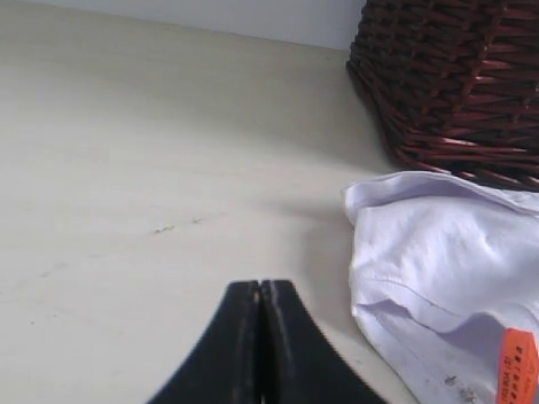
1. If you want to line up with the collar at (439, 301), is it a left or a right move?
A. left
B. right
B
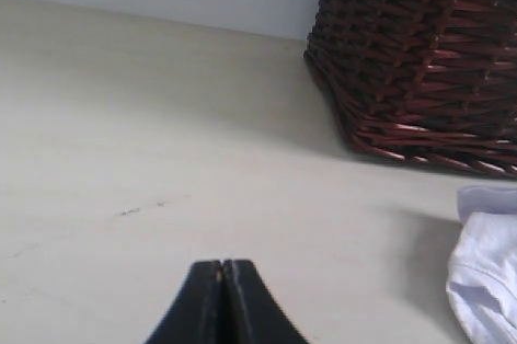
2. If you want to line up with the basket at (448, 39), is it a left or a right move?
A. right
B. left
A
